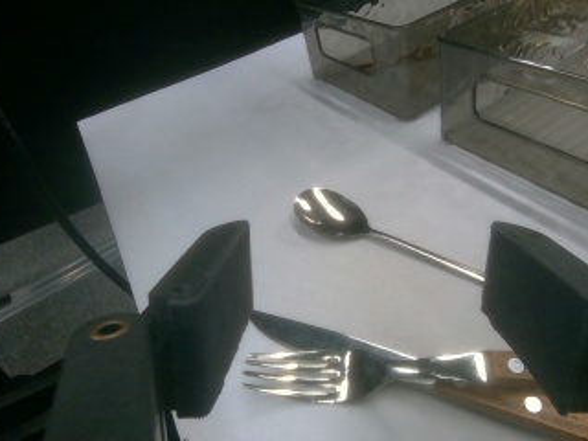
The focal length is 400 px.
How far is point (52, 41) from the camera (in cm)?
100.9
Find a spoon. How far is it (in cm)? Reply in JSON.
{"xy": [333, 215], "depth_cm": 25.2}
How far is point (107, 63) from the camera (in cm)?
108.8
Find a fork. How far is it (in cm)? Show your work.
Position in the image: (331, 377)
Endpoints: (261, 379), (485, 371)
Apparent size = sqrt((485 - 261)^2 + (379 - 371)^2) = 224 px
Actual size: about 10.2 cm
Distance = focal length * actual size / apparent size = 400 * 10.2 / 224 = 18.2 cm
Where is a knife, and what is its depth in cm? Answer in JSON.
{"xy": [511, 399], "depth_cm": 15.6}
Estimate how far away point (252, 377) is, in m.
0.19
